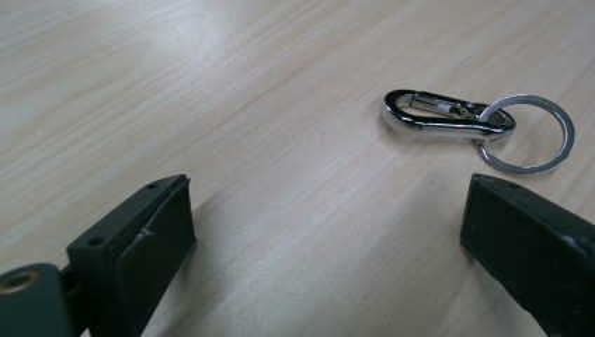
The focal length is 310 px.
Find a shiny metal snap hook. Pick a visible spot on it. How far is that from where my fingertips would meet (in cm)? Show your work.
Where the fingertips would meet: at (323, 188), depth ≈ 11.4 cm
Shiny metal snap hook: at (490, 129), depth ≈ 10.9 cm
Ahead = object depth − fingertip depth = 10.9 − 11.4 = -0.5 cm
Right of the fingertips ≈ 6.0 cm
Down from the fingertips ≈ -2.1 cm
Straight-line distance = √(ahead² + right² + down²) = √((-0.5)² + 6.0² + (-2.1)²) = 6.4 cm
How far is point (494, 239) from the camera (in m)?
0.076
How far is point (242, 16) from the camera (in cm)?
15.0
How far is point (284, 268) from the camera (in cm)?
9.5
